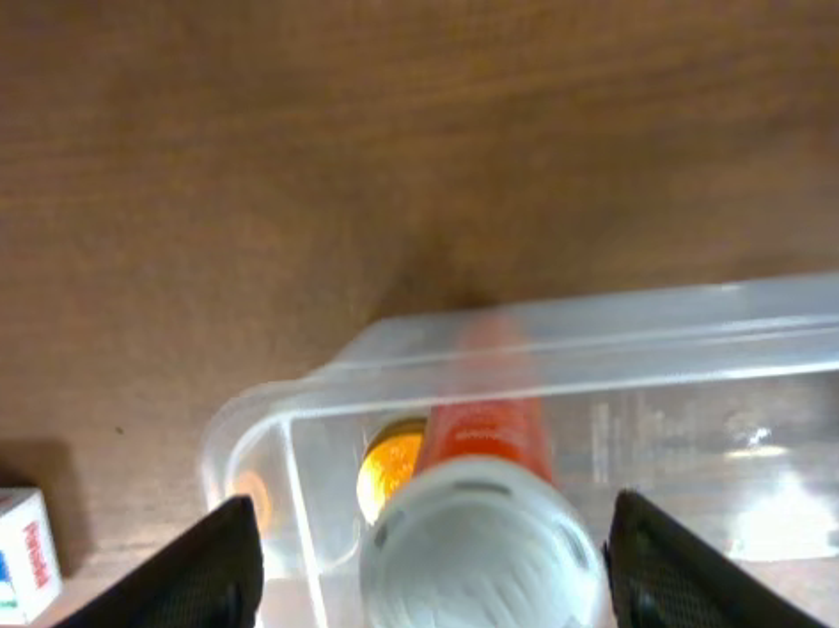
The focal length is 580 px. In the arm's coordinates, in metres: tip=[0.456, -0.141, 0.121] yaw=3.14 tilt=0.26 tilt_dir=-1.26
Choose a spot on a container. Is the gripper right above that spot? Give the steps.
Container: pixel (776, 400)
Where the gripper would land: (434, 524)
Offset right in the picture ≈ 0.116 m
Offset up in the picture ≈ -0.020 m (measured in the arm's xy plane; from this camera angle, the point appears above the landing spot)
Picture right, in the arm's axes = (cos(yaw), sin(yaw)) = (cos(3.14), sin(3.14)) = (-1.000, 0.002)
Picture up, in the arm's axes = (-sin(yaw), cos(yaw)) = (-0.002, -1.000)
Move = offset right × picture right + offset up × picture up = 0.116 × (-1.000, 0.002) + (-0.020) × (-0.002, -1.000) = (-0.116, 0.020) m
Goal = tip + move = (0.456, -0.141) + (-0.116, 0.020) = (0.340, -0.121) m
Length of the move = √((-0.116)² + 0.020²) = 0.118 m
Lined up (within 0.02 m)? 0.118 ≥ 0.02, so no
